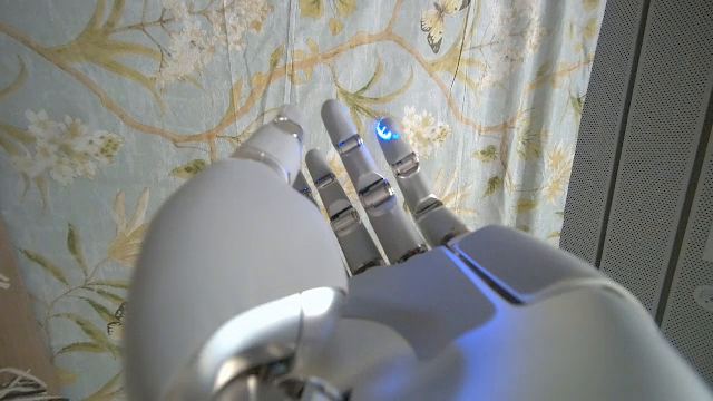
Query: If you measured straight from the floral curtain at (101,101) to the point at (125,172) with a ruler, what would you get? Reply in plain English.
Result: Straight-line distance, the floral curtain at (101,101) to the point at (125,172): 7.3 cm.
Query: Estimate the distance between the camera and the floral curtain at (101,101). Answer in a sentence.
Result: From the lens, the floral curtain at (101,101) is about 27.6 cm away.
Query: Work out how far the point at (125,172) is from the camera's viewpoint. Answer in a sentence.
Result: The camera sees the point at (125,172) at a depth of 29.5 cm.
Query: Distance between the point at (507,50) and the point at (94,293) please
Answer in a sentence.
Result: A straight line from the point at (507,50) to the point at (94,293) would be 65.1 cm long.
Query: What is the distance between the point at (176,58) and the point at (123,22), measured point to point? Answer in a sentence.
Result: The real-world distance between the point at (176,58) and the point at (123,22) is approximately 5.5 cm.
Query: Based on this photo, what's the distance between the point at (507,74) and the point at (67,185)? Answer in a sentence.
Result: A straight line from the point at (507,74) to the point at (67,185) would be 60.2 cm long.
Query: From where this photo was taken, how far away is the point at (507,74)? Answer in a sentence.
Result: Along the camera's viewing axis, the point at (507,74) is 38.7 cm out.
